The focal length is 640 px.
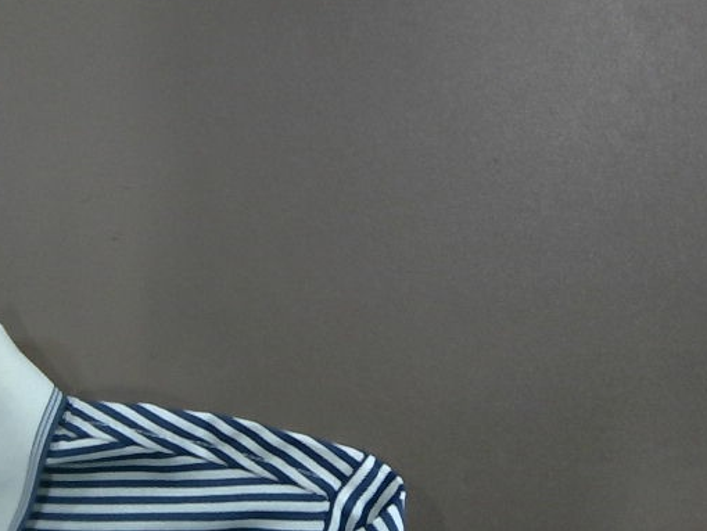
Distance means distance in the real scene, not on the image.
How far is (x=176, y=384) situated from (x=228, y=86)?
0.12 meters

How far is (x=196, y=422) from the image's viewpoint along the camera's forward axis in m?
0.23

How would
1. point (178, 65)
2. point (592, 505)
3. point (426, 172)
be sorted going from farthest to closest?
1. point (178, 65)
2. point (426, 172)
3. point (592, 505)

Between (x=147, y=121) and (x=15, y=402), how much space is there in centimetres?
12.3

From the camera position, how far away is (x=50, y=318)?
0.842 ft

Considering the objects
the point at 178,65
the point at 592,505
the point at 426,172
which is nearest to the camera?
the point at 592,505

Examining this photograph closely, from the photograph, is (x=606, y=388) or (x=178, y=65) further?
(x=178, y=65)

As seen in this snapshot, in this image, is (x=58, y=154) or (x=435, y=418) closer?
(x=435, y=418)

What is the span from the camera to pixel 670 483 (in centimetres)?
20.5

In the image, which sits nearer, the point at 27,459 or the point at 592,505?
the point at 592,505

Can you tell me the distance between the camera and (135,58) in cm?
26.8

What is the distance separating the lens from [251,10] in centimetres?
26.3

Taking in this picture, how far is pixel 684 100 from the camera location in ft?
0.74

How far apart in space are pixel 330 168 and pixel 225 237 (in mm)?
49

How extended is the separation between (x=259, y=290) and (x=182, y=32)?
0.11 m

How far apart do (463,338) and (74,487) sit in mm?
156

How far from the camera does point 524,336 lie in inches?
8.71

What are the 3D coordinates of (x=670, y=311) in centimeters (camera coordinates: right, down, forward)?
(10.5, 1.5, 21.4)

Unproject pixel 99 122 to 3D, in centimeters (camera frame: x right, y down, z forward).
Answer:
(-10.6, -5.9, 26.6)

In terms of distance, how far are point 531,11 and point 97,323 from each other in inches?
8.04

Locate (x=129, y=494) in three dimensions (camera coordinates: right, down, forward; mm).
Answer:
(-83, 85, 232)

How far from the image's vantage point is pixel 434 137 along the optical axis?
239mm

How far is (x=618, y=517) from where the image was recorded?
0.21m
